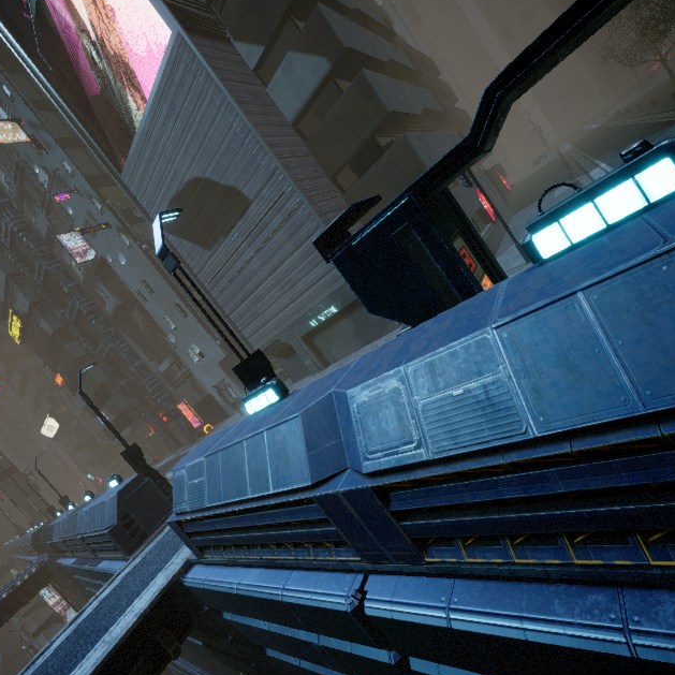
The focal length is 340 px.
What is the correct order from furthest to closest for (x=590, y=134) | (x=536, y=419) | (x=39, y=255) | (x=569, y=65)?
(x=569, y=65) → (x=590, y=134) → (x=39, y=255) → (x=536, y=419)

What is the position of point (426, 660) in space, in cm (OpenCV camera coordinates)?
(101, 367, 393)

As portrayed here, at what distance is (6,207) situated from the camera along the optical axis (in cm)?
2634

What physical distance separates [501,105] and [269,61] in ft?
54.2

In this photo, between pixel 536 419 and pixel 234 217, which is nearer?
pixel 536 419

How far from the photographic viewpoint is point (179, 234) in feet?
62.1

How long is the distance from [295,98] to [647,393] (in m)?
18.0

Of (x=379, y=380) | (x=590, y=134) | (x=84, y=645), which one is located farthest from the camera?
(x=590, y=134)

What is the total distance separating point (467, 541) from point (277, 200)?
1480 centimetres

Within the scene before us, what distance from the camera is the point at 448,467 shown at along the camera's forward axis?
3.09m

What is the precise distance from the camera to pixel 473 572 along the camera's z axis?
3497 millimetres

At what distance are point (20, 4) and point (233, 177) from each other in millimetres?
18686

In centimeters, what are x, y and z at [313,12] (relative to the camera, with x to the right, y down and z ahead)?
(-95, -1309, 1375)

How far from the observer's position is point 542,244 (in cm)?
331

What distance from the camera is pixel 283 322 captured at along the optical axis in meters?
18.3

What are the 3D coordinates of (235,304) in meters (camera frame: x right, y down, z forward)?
(-5.77, -1.88, 19.38)

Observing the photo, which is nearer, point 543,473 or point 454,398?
point 543,473

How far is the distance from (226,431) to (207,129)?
45.6 feet

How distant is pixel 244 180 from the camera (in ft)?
50.4

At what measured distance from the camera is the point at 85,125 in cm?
1925

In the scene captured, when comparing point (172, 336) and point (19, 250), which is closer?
point (172, 336)

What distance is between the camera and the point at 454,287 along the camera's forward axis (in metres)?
4.63

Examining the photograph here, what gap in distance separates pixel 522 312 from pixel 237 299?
17931 mm
